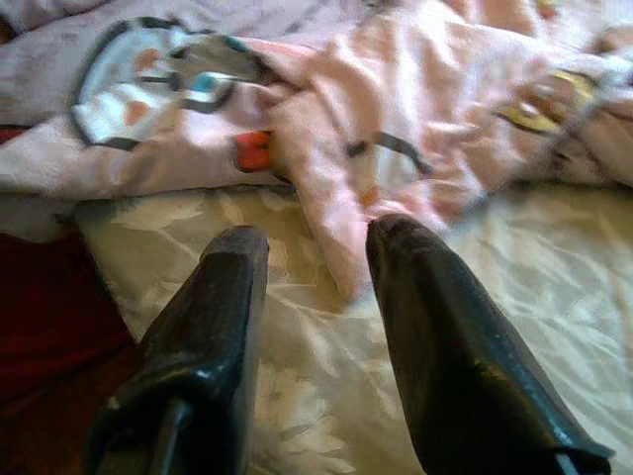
### Quick one: depth of point [571, 261]?
11.9 inches

### is point [145, 171] more distant from the lens than point [233, 284]
Yes

### Is point [372, 418] more in the foreground than point [105, 277]?
Yes

